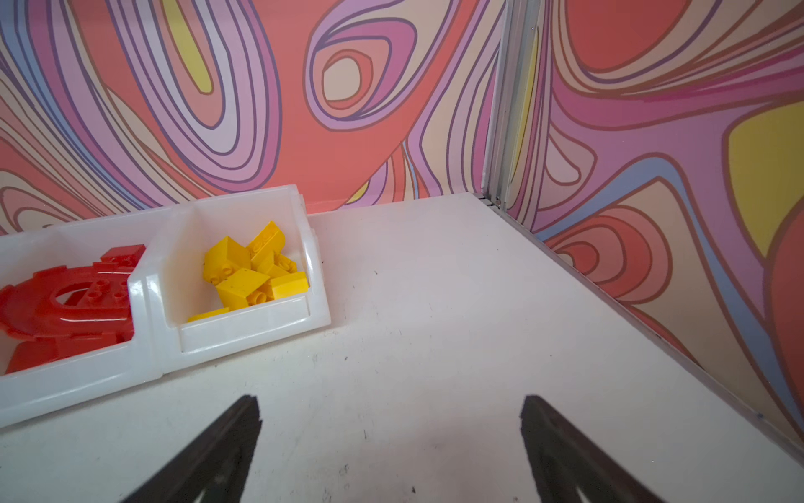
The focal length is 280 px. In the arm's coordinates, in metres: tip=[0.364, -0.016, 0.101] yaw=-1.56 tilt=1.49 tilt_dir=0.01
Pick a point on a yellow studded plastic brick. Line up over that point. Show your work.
Yellow studded plastic brick: pixel (227, 255)
Spot straight below the gripper: below the image
Offset right in the image: about -0.159 m
Offset up in the image: about 0.188 m
Image right, in the arm's axes = (cos(yaw), sin(yaw)) = (cos(-1.56), sin(-1.56)) = (0.011, -1.000)
Image up, in the arm's axes = (-sin(yaw), cos(yaw)) = (1.000, 0.011)
Move = offset right * image right + offset up * image up = -0.159 * (0.011, -1.000) + 0.188 * (1.000, 0.011) = (0.186, 0.161) m
Goal = tip + move = (0.364, -0.016) + (0.186, 0.161) = (0.550, 0.145) m
Distance to move = sqrt(0.186^2 + 0.161^2) = 0.246 m
Already lined up (within 0.02 m)? 0.246 >= 0.02, so no
